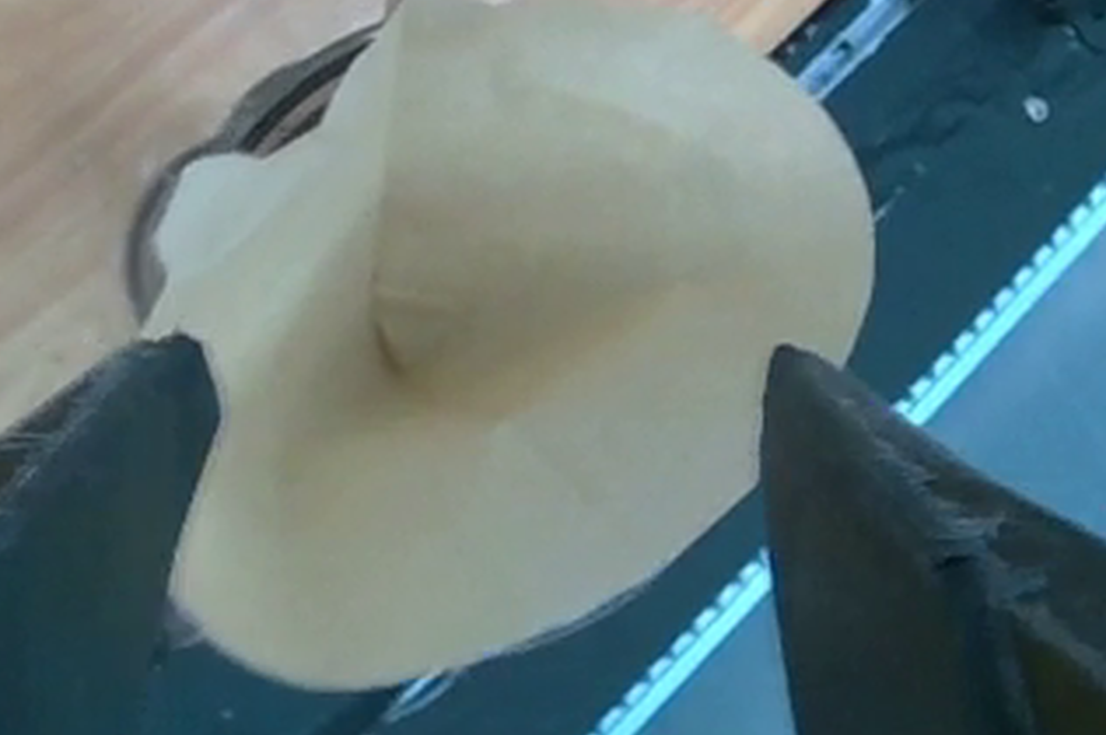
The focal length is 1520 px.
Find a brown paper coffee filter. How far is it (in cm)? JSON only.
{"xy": [491, 288], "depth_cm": 24.4}
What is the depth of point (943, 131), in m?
0.51
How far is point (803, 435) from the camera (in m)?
0.12
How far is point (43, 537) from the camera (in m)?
0.10
